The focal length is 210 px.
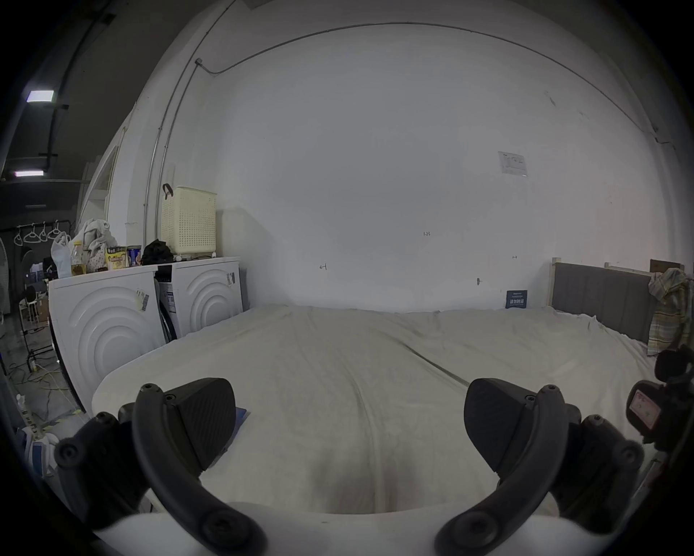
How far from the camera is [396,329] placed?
2.799ft

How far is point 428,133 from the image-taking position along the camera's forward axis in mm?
1059

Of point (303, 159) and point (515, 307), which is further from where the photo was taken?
point (303, 159)

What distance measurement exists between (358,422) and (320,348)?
1.200ft

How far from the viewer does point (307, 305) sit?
53.92 inches

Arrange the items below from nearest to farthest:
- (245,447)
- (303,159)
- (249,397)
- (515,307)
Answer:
(245,447), (249,397), (515,307), (303,159)

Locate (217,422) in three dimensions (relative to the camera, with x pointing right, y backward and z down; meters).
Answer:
(-0.050, -0.056, 0.055)

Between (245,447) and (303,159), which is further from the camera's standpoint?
(303,159)

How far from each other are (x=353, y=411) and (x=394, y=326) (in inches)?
21.27

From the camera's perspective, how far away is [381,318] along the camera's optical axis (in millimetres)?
1014

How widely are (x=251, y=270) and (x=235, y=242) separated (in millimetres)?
264

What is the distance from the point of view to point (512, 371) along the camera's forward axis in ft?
1.45

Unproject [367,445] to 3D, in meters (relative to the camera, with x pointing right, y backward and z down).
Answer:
(0.037, -0.302, 0.309)

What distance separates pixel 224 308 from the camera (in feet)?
3.77

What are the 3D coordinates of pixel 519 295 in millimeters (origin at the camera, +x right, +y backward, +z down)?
(1137, -1052, 109)

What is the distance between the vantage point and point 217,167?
1.41m

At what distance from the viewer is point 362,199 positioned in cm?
120.8

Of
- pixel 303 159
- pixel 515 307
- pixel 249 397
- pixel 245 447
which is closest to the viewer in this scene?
pixel 245 447

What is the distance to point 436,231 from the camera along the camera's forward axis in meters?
1.14

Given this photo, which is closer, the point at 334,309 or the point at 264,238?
the point at 334,309

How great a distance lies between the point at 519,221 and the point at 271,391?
1565 millimetres

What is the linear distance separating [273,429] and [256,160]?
1.67 metres

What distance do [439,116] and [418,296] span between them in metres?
1.24
